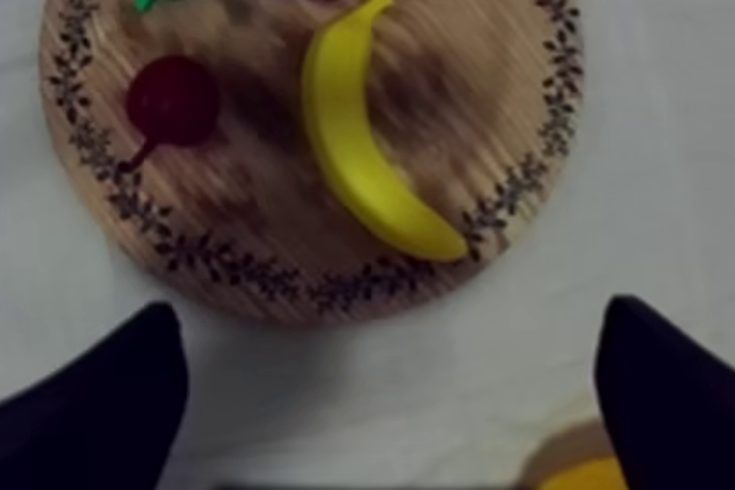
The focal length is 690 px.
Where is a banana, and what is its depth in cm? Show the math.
Position in the image: (364, 181)
Edge pixels: (336, 20), (405, 253)
Apparent span = √((405 - 336)² + (253 - 20)²) = 243 px
Physical span ≈ 12.4 cm
Depth = focal length · physical span / apparent span = 690 · 12.4 / 243 = 35.2 cm
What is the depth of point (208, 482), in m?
0.35
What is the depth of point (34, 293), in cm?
32.6
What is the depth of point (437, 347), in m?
0.38
